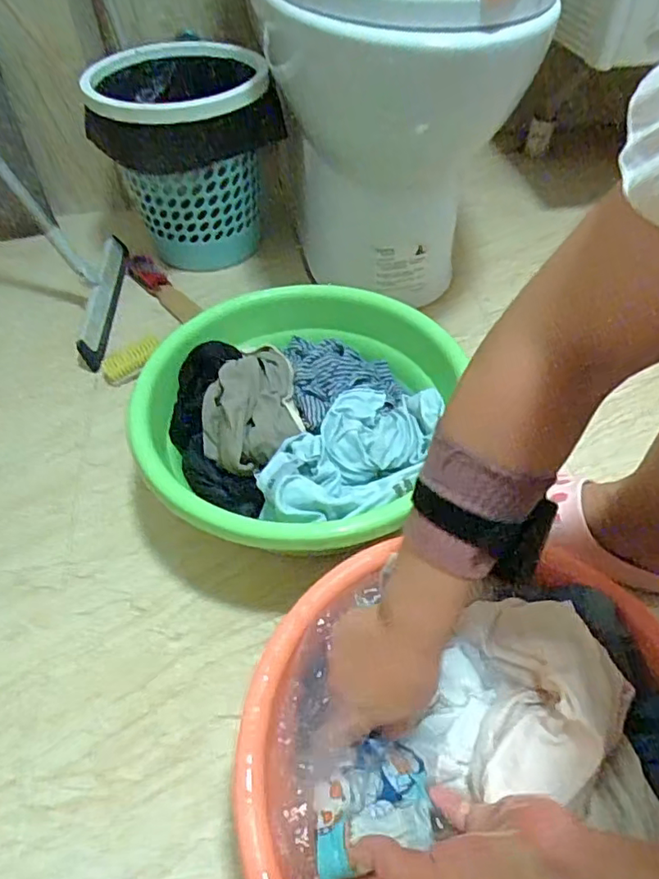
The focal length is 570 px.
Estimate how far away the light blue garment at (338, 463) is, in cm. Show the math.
Endpoints: (257, 475), (419, 473)
Real size ~ 17.0 cm
Size in pixels = sqrt((419 - 257)**2 + (475 - 473)**2) = 162 px
Distance = focal length * real size / size in pixels = 570 * 17.0 / 162 = 59.8 cm
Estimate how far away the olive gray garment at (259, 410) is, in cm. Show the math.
Endpoints: (253, 350), (253, 473)
Real size ~ 13.9 cm
Size in pixels = 473 - 350 = 123 px
Distance = focal length * real size / size in pixels = 570 * 13.9 / 123 = 64.4 cm
